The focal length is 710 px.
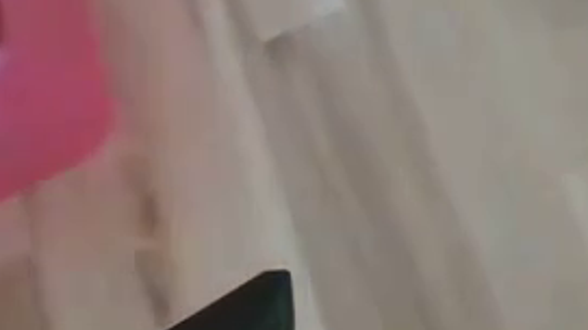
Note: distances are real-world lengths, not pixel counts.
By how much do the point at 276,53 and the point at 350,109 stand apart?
0.04m

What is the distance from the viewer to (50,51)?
0.803 feet

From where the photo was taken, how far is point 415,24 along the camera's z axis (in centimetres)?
24.9

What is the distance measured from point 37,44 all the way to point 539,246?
170 millimetres

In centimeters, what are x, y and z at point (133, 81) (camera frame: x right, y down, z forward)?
(-5.8, -3.1, 28.1)

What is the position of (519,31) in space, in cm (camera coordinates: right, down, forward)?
(7.8, -4.6, 23.5)

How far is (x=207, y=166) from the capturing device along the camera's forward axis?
0.851ft

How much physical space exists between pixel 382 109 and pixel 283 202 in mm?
47

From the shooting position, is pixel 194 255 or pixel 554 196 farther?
pixel 194 255

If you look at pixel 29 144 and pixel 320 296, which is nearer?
pixel 320 296

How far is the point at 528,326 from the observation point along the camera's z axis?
20.5 cm

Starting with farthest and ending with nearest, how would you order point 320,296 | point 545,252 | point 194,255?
point 194,255, point 320,296, point 545,252

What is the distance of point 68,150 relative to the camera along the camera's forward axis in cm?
26.9

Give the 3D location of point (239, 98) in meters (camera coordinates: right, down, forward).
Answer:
(-0.018, -0.024, 0.264)

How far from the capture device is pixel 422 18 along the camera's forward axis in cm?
24.9

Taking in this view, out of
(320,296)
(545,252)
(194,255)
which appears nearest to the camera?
(545,252)

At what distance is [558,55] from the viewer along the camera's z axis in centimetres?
22.7

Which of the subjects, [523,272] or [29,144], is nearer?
[523,272]

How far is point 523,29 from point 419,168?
0.200 feet

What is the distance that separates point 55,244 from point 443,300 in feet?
0.47

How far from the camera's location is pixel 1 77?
22.5 centimetres

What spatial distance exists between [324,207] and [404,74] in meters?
0.05

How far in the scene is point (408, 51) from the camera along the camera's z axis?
246 millimetres
